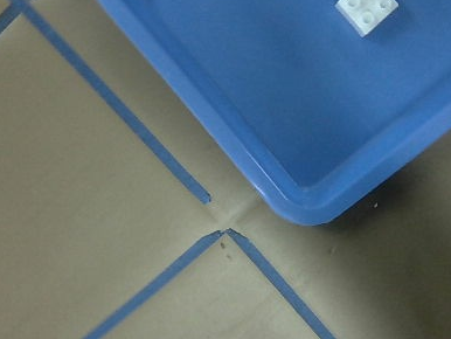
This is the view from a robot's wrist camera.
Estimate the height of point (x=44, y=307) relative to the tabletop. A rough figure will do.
Its height is 0.00 m.
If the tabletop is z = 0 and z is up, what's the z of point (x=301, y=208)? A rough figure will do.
Its height is 0.03 m.
